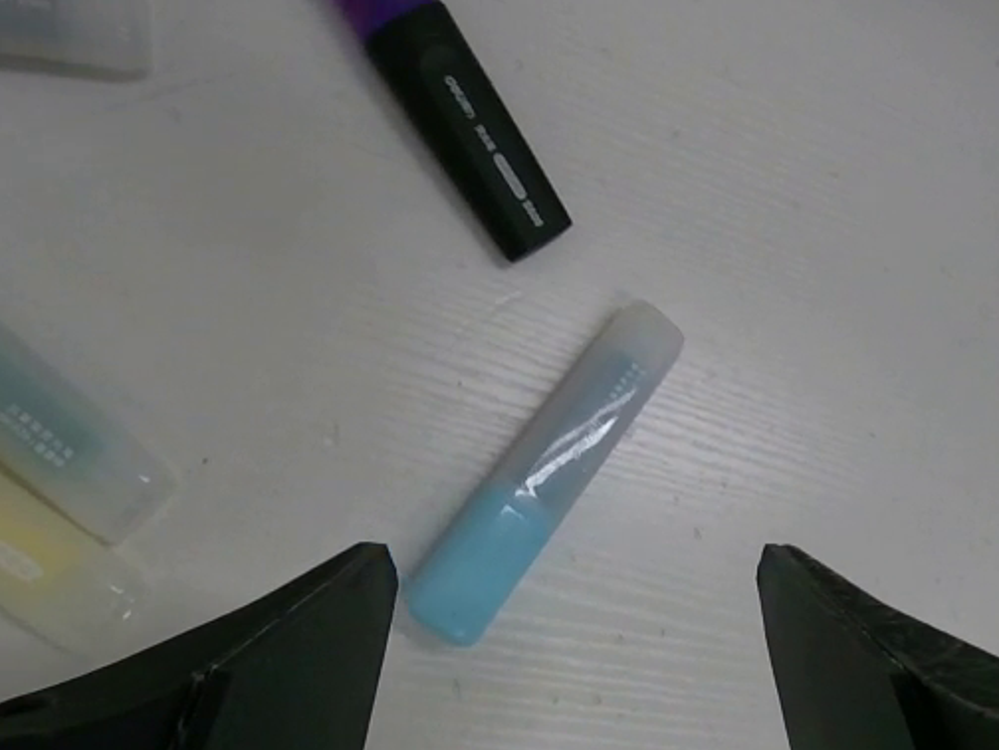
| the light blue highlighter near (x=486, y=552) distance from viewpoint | 21.4 centimeters. |
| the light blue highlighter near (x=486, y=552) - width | 2.4 centimeters. |
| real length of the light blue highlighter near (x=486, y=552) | 11.7 centimeters. |
